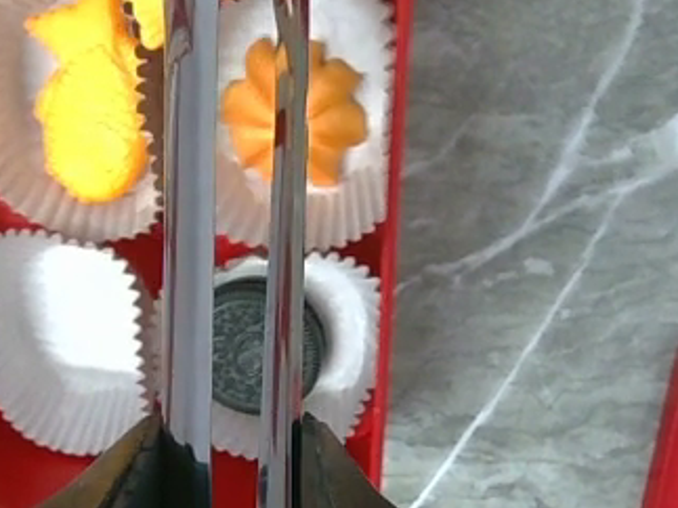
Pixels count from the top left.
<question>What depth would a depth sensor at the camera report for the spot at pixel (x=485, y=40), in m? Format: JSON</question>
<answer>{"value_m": 0.242}</answer>
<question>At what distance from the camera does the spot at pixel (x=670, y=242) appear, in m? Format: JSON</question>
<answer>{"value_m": 0.258}</answer>
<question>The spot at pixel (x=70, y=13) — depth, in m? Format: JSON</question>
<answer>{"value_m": 0.228}</answer>
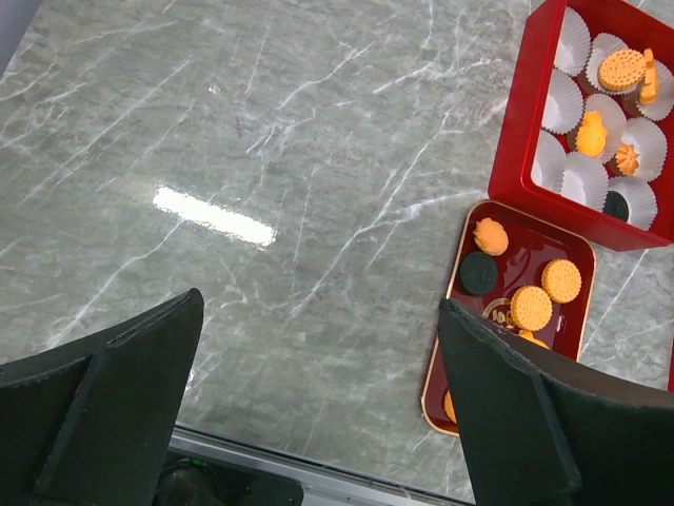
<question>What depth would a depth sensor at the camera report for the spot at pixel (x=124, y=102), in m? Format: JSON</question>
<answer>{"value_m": 0.371}</answer>
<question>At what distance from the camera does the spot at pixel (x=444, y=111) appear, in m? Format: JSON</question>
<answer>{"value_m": 0.451}</answer>
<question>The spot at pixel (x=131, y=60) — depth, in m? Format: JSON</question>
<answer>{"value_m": 0.376}</answer>
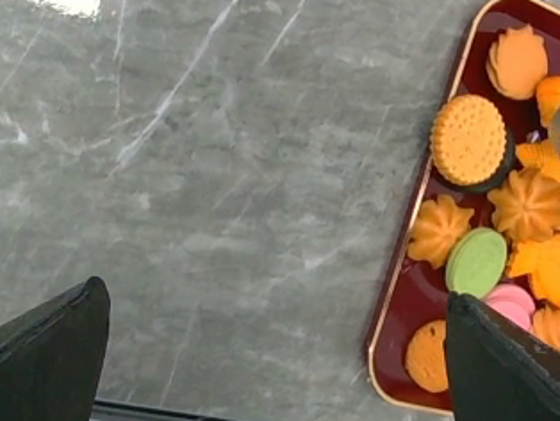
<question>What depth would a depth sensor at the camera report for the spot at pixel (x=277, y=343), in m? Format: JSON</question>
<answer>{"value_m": 0.383}</answer>
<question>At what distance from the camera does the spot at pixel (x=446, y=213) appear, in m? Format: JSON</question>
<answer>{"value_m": 0.393}</answer>
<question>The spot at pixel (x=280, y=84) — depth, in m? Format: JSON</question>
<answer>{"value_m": 0.365}</answer>
